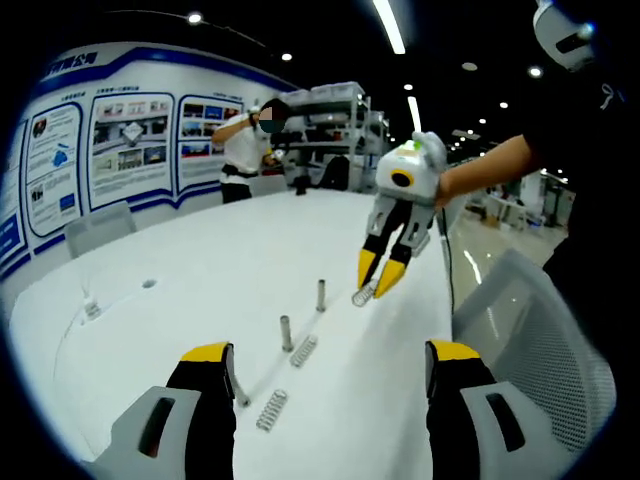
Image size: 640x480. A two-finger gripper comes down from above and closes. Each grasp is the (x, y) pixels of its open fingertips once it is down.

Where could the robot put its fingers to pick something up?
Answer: [[308, 292], [333, 303]]

